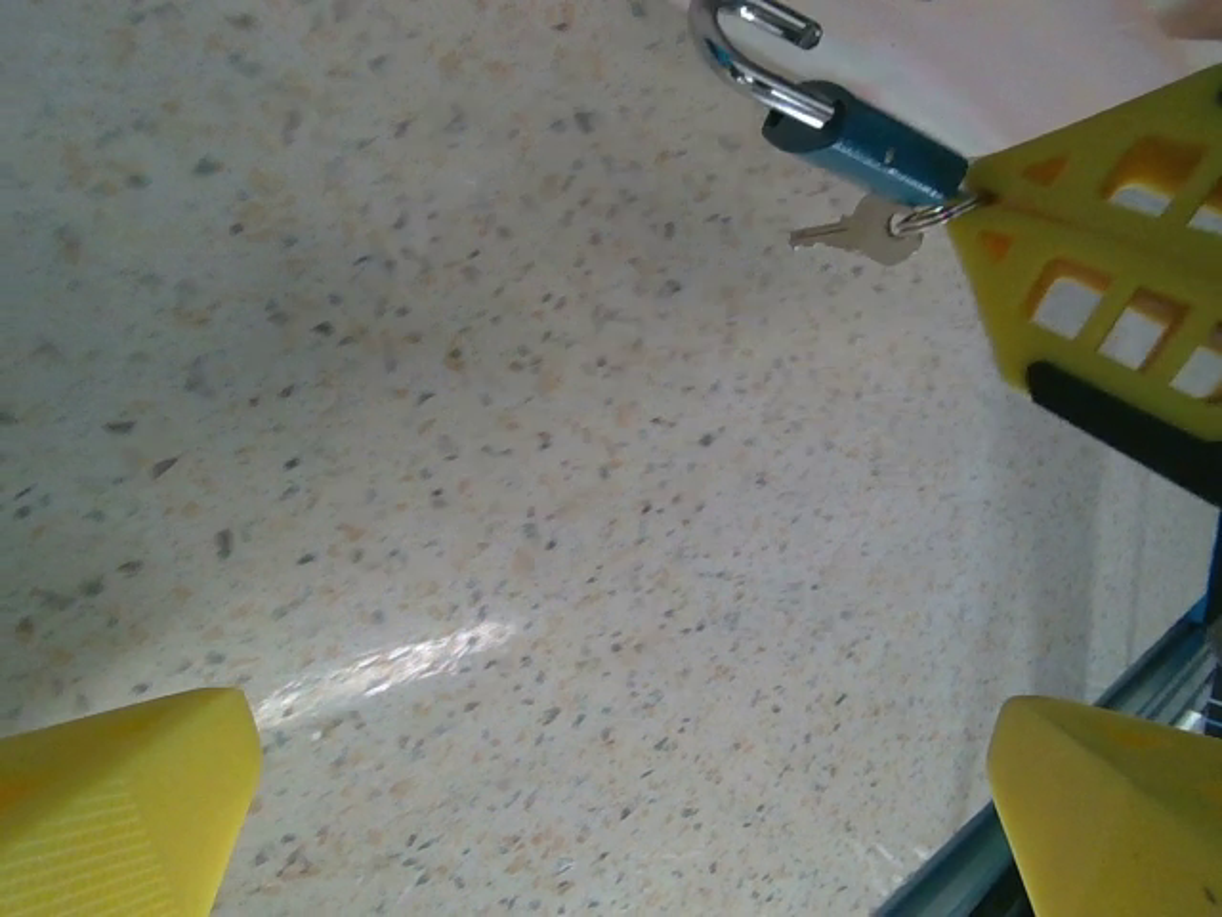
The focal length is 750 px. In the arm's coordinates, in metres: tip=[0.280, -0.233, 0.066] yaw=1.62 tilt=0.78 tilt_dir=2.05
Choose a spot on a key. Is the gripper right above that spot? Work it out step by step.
Key: pixel (863, 234)
Spot straight below the gripper: (419, 609)
Offset right in the image ~ 0.070 m
Offset up in the image ~ 0.067 m
Image right, in the arm's axes = (cos(yaw), sin(yaw)) = (cos(1.62), sin(1.62)) = (-0.049, 0.999)
Image up, in the arm's axes = (-sin(yaw), cos(yaw)) = (-0.999, -0.049)
Move = offset right * image right + offset up * image up = 0.070 * (-0.049, 0.999) + 0.067 * (-0.999, -0.049) = (-0.070, 0.067) m
Goal = tip + move = (0.280, -0.233) + (-0.070, 0.067) = (0.210, -0.166) m
Distance to move = sqrt((-0.070)**2 + 0.067**2) = 0.097 m
Lined up (within 0.02 m)? 0.097 >= 0.02, so no
